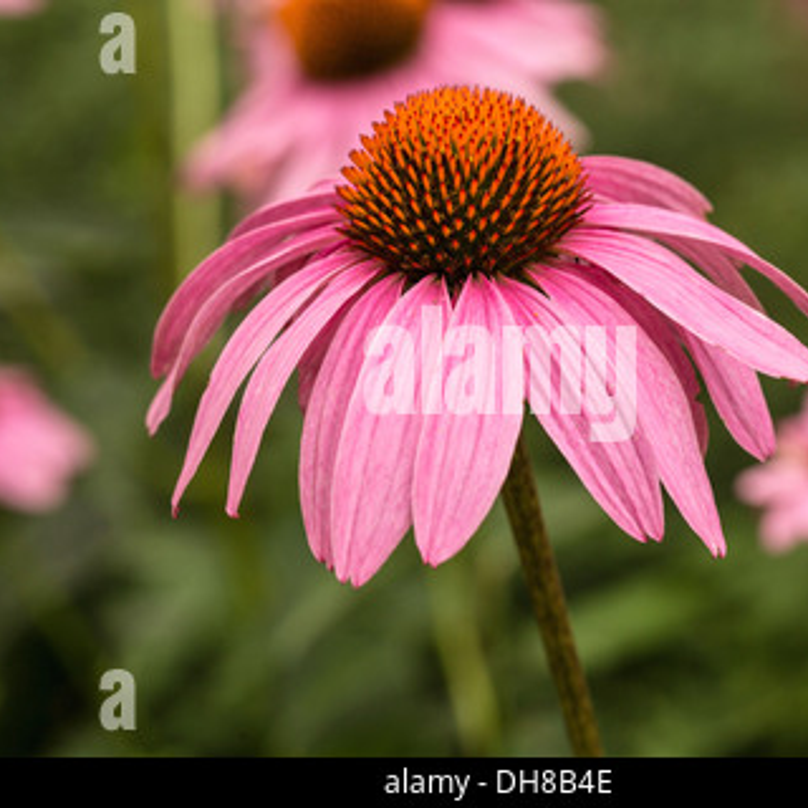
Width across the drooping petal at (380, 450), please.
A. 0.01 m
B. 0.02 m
A.

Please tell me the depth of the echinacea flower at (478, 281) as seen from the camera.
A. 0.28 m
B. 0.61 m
A.

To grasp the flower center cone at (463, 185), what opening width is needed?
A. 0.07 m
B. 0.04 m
B.

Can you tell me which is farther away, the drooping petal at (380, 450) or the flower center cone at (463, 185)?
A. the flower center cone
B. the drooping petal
A.

